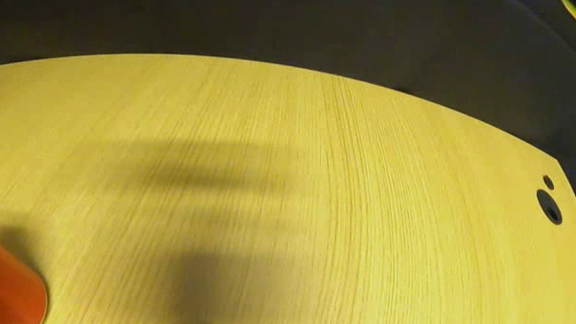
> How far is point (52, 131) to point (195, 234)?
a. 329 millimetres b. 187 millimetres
b.
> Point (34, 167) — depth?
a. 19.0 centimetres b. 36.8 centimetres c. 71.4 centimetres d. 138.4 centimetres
a.
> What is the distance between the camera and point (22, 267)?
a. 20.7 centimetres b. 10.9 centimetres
b.
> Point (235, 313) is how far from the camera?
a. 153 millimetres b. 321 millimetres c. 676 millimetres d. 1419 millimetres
a.
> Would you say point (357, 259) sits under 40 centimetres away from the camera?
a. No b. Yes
b.
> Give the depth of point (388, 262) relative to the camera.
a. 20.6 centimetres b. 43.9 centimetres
a.
